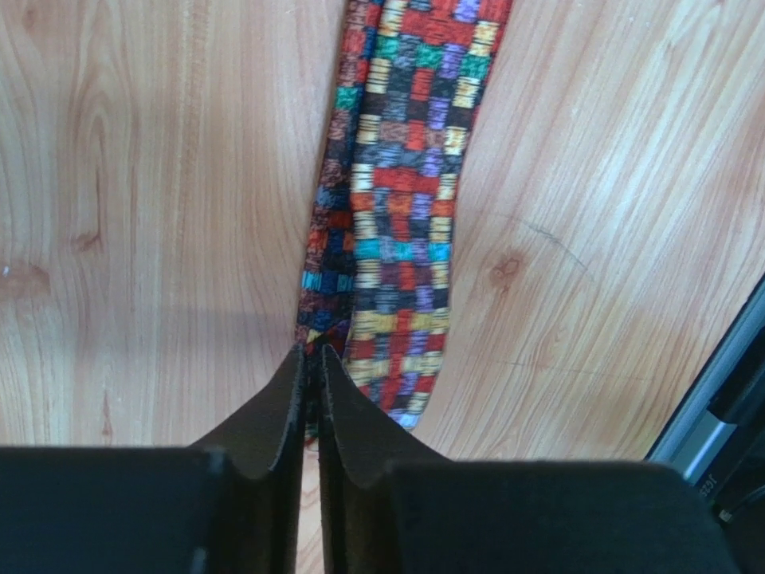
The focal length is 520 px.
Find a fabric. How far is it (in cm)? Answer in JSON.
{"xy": [420, 45], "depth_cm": 14.3}
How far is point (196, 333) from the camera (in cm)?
18.0
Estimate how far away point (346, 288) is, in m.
0.17
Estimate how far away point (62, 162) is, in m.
0.14
